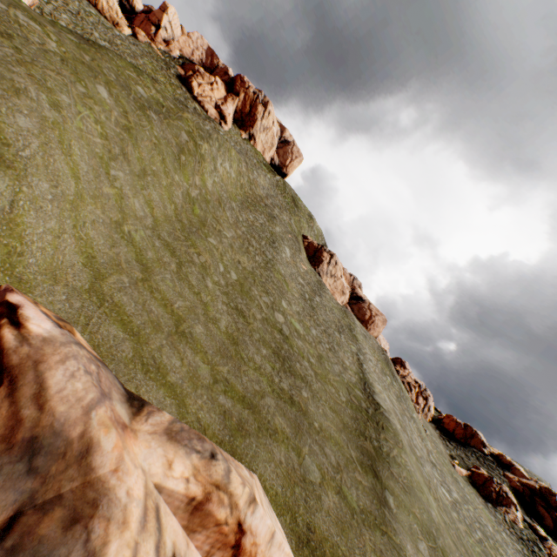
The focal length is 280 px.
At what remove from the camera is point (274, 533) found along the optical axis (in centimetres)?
771

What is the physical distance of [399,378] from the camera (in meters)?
47.2

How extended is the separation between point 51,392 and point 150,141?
20.1 meters

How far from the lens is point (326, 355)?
27.7 meters

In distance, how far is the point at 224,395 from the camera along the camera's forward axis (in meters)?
13.2

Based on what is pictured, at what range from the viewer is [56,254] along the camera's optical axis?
9703 millimetres

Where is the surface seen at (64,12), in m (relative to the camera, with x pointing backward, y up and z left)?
(-33.62, 32.10, 25.80)

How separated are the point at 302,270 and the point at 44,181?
37461 millimetres

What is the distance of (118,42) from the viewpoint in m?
41.2

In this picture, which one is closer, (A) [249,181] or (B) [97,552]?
(B) [97,552]

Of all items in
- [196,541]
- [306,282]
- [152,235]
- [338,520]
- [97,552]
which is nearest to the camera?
[97,552]

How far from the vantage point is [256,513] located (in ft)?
24.2

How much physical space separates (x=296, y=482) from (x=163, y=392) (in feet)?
23.8

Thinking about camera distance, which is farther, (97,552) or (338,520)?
(338,520)

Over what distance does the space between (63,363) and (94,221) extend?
30.2ft

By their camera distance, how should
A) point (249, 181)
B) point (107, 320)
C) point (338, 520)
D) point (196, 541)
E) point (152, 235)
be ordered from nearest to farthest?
point (196, 541)
point (107, 320)
point (338, 520)
point (152, 235)
point (249, 181)

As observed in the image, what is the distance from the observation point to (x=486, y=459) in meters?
47.9

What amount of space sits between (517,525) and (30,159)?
58.9 metres

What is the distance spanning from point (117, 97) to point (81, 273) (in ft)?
47.6

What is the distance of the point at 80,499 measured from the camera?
14.4 feet

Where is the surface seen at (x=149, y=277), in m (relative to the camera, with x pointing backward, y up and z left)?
(-14.22, 0.07, 6.60)

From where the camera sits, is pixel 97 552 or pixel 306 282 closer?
pixel 97 552

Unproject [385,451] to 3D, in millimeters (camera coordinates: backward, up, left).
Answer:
(-20438, -12678, -7888)
